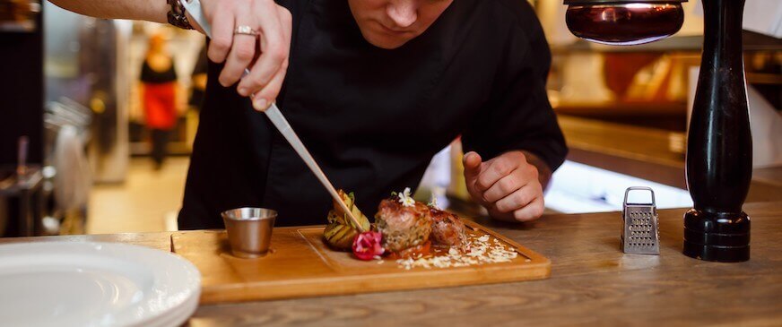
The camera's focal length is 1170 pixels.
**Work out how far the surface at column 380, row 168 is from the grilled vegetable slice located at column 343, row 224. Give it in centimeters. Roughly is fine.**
39 centimeters

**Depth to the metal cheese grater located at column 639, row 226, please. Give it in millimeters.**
1532 millimeters

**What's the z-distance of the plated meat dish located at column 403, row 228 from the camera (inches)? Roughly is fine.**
56 inches

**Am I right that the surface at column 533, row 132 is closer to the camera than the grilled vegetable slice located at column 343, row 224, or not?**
no

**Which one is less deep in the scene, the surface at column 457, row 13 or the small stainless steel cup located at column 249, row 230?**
the small stainless steel cup located at column 249, row 230

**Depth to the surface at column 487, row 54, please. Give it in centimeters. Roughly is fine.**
194 centimeters

